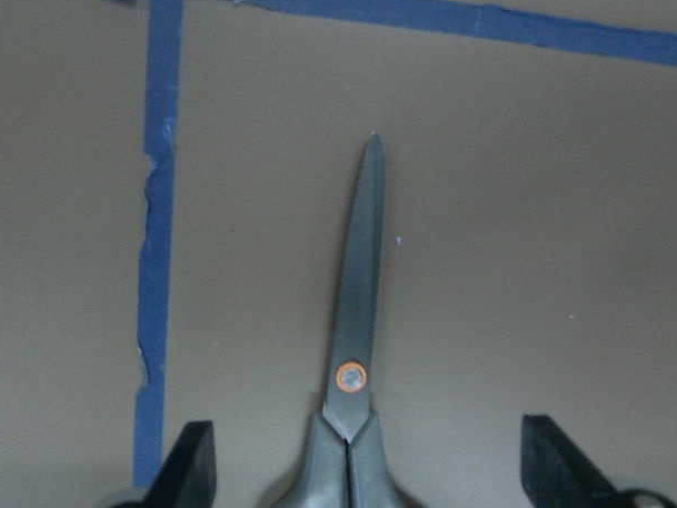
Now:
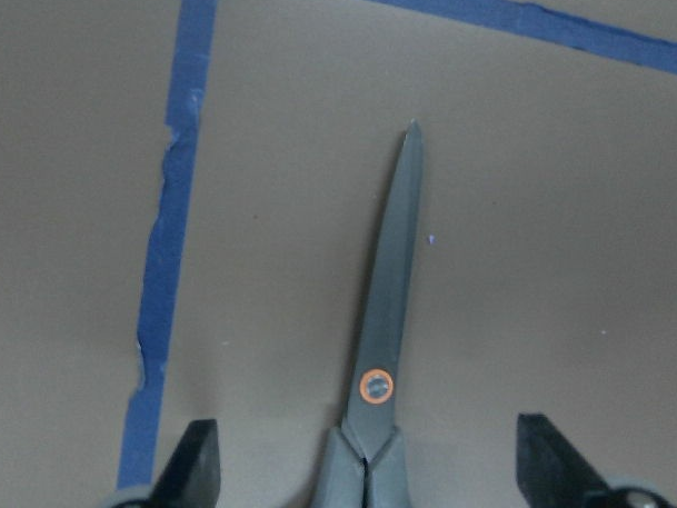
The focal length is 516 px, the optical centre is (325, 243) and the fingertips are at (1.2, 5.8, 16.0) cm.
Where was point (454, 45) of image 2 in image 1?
[413, 54]
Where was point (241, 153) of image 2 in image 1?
[216, 174]
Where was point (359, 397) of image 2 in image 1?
[336, 387]
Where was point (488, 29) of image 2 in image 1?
[447, 35]
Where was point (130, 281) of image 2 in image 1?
[126, 295]
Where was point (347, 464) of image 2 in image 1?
[328, 445]
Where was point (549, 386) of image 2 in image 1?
[522, 370]
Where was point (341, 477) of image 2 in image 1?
[324, 456]
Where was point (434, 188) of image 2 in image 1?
[398, 192]
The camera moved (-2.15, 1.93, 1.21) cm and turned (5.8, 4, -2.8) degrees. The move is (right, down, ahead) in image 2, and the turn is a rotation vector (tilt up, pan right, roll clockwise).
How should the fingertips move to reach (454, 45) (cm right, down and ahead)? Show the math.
Same point in image 1: (413, 54)
Lens distortion: small
With the camera's turn undone = (413, 54) rotated by (-5.8, -4, 2.8) degrees = (382, 116)
Shift in x = 382 − 454 = -72 px
Pixels from centre = 382 − 325 = 57 px
Depth = (focal length × move right − pixels from centre × move ahead) / shift = (516 × (-2.15) − 57 × 1.21) / (-72) = (-1109.4 − 68.97) / (-72) = -1178.37 / (-72) = 16.4 cm
Right of the camera = (x − centre x) × depth / focal length = (454 − 325) × 16.4 / 516 = 4.1 cm
Down from the camera = (y − centre y) × depth / focal length = (45 − 243) × 16.4 / 516 = -6.3 cm
From the fingertips = (right, down, depth) − fingertips = (4.1, -6.3, 16.4) − (1.2, 5.8, 16.0) = (2.9, -12.1, 0.4) cm
Would closing now pinch that exact spot? no
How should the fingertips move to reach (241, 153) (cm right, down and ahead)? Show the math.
Same point in image 1: (216, 174)
Lens distortion: small
With the camera's turn undone = (216, 174) rotated by (-5.8, -4, 2.8) degrees = (181, 220)
Shift in y = 220 − 153 = 67 px
Pixels from centre = 220 − 243 = -23 px
Depth = (focal length × move down − pixels from centre × move ahead) / shift = (516 × 1.93 − (-23) × 1.21) / 67 = (995.88 − (-27.83)) / 67 = 1023.71 / 67 = 15.3 cm
Right of the camera = (x − centre x) × depth / focal length = (241 − 325) × 15.3 / 516 = -2.5 cm
Down from the camera = (y − centre y) × depth / focal length = (153 − 243) × 15.3 / 516 = -2.7 cm
From the fingertips = (right, down, depth) − fingertips = (-2.5, -2.7, 15.3) − (1.2, 5.8, 16.0) = (-3.7, -8.5, -0.7) cm
Would closing now pinch that exact spot? no
